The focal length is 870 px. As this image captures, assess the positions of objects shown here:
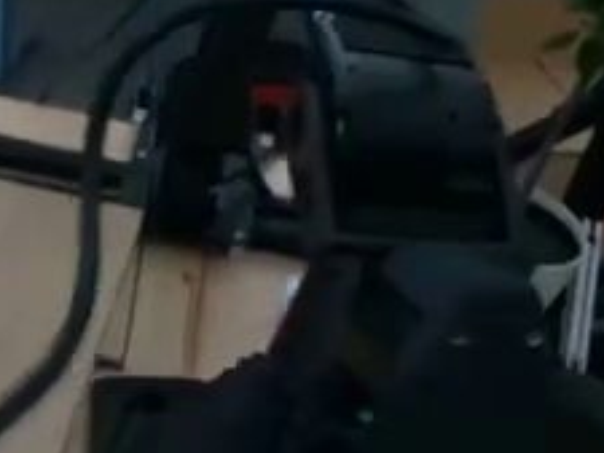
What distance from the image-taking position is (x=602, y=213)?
2.591 ft

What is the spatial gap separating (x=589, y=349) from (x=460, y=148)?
0.632 metres

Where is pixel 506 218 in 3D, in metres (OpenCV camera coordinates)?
(0.073, -0.003, 0.310)

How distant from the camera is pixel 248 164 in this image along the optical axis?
0.817 m

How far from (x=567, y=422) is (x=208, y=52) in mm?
630

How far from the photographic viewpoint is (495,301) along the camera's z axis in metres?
0.245

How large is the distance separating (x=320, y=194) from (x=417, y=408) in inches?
3.51

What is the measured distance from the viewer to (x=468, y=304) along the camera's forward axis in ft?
0.797

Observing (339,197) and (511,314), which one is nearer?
(511,314)

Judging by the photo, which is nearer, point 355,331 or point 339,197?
point 355,331

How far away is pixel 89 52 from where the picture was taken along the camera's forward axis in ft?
9.532

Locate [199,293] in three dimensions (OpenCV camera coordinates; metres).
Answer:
(-0.089, 0.060, 0.772)

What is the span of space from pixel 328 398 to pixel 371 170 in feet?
0.271

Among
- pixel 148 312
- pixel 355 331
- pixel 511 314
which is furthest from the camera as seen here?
pixel 148 312

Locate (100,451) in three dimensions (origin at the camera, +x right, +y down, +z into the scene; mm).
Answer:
(-70, 79, 304)

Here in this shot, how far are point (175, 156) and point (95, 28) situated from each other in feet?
7.978

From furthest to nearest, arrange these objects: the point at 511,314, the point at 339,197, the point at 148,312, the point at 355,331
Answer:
the point at 148,312 > the point at 339,197 > the point at 355,331 > the point at 511,314

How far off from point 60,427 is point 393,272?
0.761 feet

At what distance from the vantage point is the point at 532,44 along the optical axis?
274.9cm

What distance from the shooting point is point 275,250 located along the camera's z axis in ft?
2.772

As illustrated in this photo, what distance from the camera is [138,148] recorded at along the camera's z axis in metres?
0.864

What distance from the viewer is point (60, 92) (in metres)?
2.649

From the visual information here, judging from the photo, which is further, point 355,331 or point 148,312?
point 148,312
